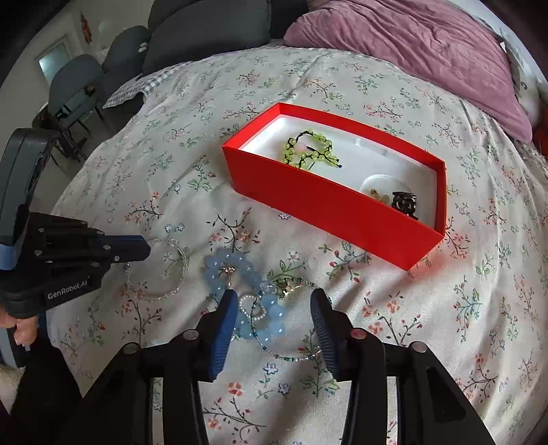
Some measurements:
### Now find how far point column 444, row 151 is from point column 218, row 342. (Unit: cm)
33 cm

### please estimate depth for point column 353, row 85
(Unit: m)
0.27 m

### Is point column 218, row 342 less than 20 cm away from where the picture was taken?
yes

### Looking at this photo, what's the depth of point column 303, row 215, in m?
0.17 m

